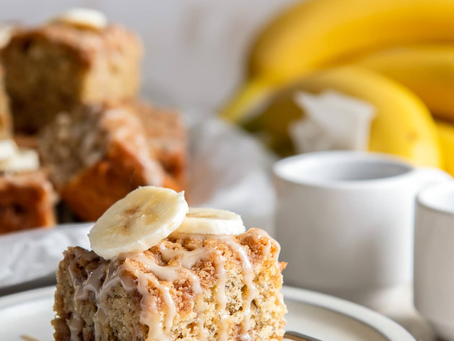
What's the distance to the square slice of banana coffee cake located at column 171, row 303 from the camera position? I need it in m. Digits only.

0.418

